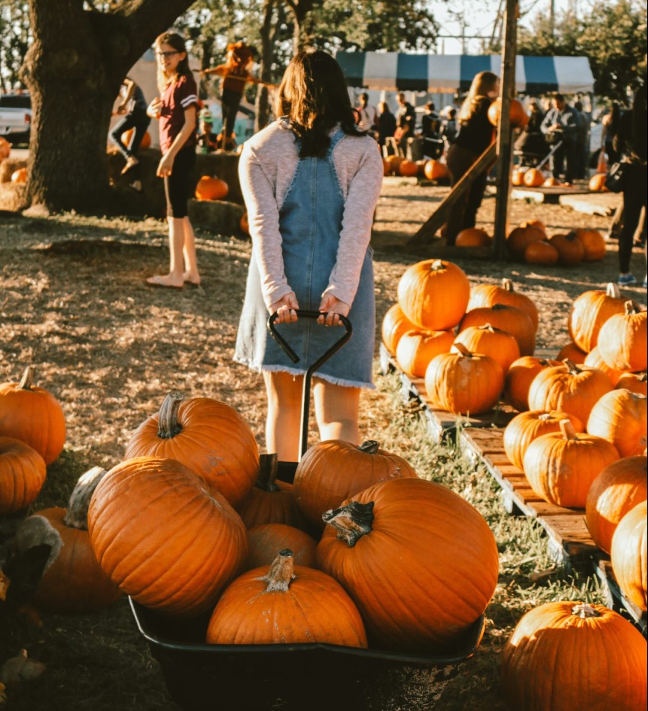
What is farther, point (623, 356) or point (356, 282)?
point (623, 356)

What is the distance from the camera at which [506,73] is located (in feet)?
27.7

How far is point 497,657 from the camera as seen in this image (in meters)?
2.58

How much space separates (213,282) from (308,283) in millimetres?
4463

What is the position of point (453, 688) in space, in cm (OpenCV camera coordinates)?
(40, 102, 244)

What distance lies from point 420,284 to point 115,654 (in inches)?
109

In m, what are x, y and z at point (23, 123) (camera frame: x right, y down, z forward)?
(-11.58, -8.94, 30.80)

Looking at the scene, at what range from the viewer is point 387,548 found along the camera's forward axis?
1647mm

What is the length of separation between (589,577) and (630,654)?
708mm

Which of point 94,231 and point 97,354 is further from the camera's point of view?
point 94,231

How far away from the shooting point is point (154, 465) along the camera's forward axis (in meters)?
1.74

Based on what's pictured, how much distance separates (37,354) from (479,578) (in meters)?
4.21

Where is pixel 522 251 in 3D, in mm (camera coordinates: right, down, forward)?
(2301, -1207, 9250)

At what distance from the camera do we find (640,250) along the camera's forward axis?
10.5 meters

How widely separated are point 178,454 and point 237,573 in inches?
14.9

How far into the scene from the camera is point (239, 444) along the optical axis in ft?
6.73

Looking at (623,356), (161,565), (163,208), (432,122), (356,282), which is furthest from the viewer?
(432,122)

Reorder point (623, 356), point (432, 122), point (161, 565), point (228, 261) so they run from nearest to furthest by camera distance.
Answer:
point (161, 565)
point (623, 356)
point (228, 261)
point (432, 122)

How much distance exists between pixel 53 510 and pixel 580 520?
1.96 metres

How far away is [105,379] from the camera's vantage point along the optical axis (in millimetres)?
4930

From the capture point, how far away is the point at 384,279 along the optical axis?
7.98 meters

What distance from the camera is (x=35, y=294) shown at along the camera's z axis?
6.41 metres

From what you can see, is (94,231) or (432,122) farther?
(432,122)
